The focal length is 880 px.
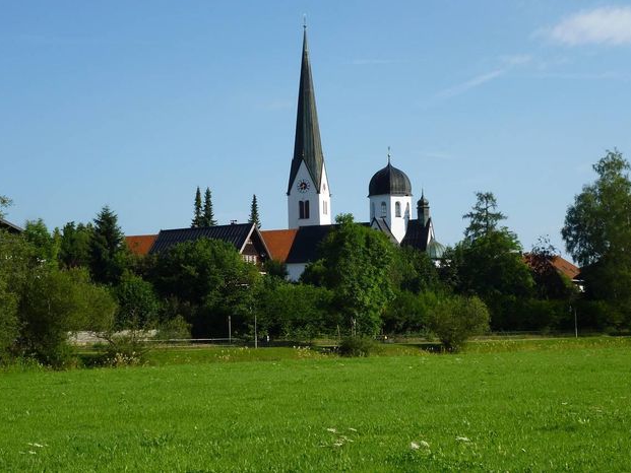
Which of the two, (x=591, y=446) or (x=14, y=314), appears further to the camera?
(x=14, y=314)

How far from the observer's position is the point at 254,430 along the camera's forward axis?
14451 millimetres

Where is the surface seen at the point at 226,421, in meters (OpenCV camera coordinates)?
(-1.63, 3.38, 16.09)

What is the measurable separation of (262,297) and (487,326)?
16203mm

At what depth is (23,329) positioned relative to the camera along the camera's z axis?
39850 millimetres

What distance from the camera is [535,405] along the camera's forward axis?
17337mm

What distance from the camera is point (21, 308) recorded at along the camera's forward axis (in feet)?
133

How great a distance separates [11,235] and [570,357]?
2503 centimetres

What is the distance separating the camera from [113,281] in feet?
253

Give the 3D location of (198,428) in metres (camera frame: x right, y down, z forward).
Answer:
(-1.99, 3.29, 15.08)

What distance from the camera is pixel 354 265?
6021cm

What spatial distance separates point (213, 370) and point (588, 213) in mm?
46657

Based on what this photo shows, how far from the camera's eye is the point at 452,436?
13.0 m

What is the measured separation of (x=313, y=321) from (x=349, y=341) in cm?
1505

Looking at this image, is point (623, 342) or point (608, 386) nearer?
point (608, 386)

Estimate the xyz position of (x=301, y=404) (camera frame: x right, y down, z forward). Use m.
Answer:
(-0.30, 3.60, 18.92)

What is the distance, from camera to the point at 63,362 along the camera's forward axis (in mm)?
39215

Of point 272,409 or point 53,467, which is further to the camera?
point 272,409

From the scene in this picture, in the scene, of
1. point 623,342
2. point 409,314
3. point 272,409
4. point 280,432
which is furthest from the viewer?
point 409,314

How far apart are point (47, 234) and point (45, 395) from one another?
57.9m

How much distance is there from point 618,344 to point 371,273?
55.0 ft

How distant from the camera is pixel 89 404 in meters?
19.9

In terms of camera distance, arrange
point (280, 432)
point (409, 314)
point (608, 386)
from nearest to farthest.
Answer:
point (280, 432) → point (608, 386) → point (409, 314)
